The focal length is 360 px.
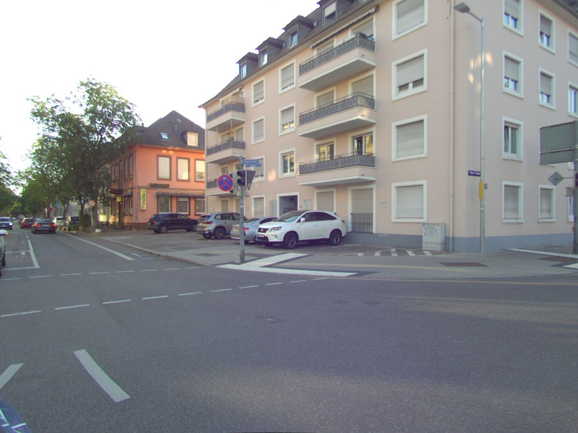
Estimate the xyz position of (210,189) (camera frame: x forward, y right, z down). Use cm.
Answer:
(2883, -634, -208)

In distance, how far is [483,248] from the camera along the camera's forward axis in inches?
534

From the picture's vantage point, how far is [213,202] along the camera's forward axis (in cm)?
3112

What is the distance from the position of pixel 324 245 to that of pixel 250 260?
5.47 m

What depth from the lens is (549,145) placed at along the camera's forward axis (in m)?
15.4

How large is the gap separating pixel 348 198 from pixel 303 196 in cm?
352

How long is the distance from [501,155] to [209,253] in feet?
41.8

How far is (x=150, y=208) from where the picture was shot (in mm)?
35483

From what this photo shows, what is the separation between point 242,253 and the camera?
14.7m

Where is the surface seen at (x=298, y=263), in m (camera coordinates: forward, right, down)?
(11.69, 0.30, 1.50)

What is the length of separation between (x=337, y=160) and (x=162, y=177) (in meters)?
24.2

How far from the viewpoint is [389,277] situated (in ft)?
31.4

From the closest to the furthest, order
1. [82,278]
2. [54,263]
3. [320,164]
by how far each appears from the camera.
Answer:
[82,278], [54,263], [320,164]

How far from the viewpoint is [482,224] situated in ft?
44.3

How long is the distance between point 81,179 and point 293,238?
83.5 feet

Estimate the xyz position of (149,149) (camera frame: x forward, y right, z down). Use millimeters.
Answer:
(35423, -13896, -6538)

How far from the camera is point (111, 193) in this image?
39.1m

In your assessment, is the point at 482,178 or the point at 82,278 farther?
the point at 482,178

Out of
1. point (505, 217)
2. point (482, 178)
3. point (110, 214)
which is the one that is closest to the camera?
point (482, 178)

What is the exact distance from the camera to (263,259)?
42.1ft

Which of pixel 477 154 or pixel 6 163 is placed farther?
pixel 6 163

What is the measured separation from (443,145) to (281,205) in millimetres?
11470

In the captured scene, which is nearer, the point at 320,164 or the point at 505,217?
the point at 505,217
